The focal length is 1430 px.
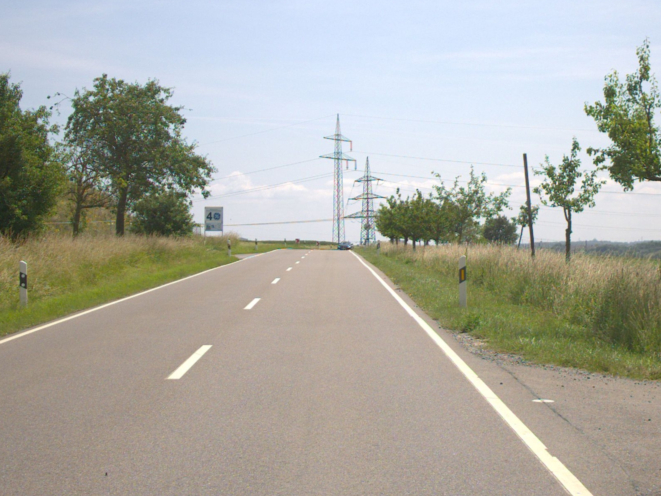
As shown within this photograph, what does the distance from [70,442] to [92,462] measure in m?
0.91

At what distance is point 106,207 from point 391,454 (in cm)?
4239

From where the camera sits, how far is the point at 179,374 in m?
14.9

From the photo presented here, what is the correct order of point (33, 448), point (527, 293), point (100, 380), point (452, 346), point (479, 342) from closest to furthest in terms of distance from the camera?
point (33, 448) → point (100, 380) → point (452, 346) → point (479, 342) → point (527, 293)

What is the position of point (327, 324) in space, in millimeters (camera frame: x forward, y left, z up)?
(22306, 42, -1183)

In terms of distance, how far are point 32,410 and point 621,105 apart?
38.1ft

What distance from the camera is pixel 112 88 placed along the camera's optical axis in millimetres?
61551

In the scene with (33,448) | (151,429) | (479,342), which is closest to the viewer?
(33,448)

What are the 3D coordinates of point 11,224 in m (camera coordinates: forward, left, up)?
(38.53, 8.57, 0.64)

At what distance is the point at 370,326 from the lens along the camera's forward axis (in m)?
21.7

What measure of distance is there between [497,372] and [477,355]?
6.32ft

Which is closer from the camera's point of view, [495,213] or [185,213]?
[495,213]

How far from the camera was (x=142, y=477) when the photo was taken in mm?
8884

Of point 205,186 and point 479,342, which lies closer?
point 479,342

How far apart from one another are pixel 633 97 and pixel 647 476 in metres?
13.4

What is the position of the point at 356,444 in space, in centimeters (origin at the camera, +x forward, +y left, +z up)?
(1015, -19, -138)

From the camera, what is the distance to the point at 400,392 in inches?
523

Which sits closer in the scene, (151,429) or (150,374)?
(151,429)

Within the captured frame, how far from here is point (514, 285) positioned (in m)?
33.9

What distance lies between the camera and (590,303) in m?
23.7

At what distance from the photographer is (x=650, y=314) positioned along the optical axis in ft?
60.9

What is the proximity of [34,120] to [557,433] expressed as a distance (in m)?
31.0

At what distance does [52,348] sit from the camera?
1876cm
